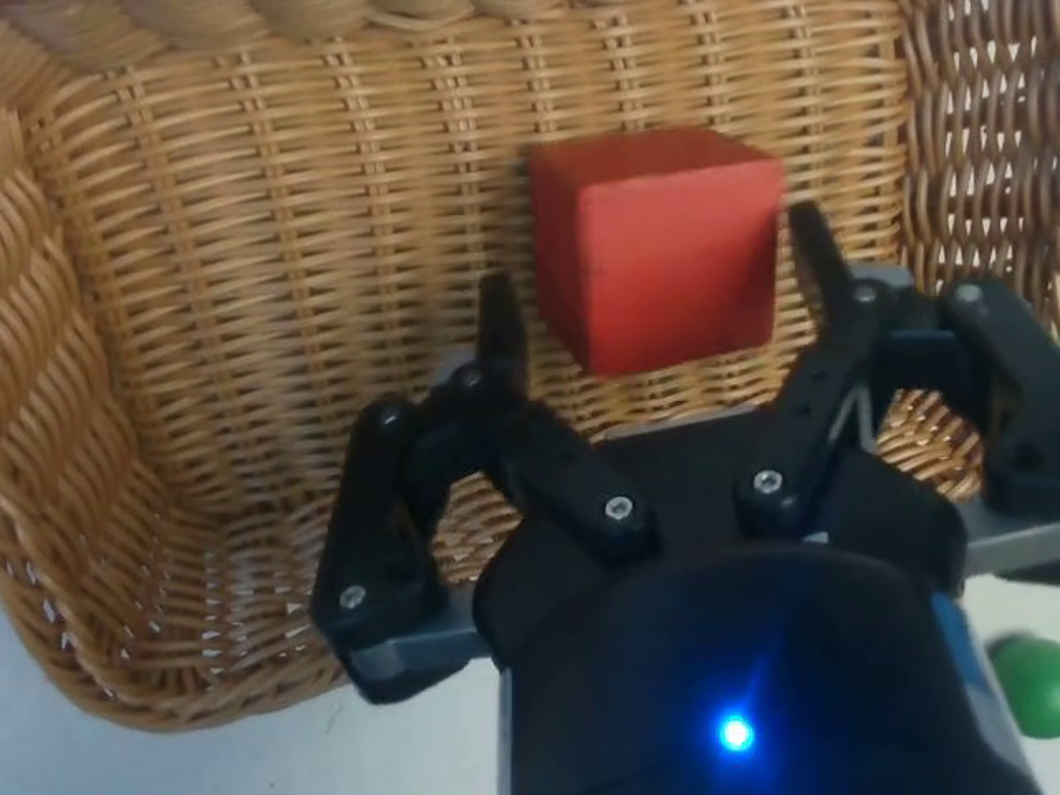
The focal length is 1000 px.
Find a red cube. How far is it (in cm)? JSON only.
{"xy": [653, 222], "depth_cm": 24.2}
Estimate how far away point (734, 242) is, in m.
0.25
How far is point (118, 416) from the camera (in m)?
0.28
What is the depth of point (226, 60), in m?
0.25
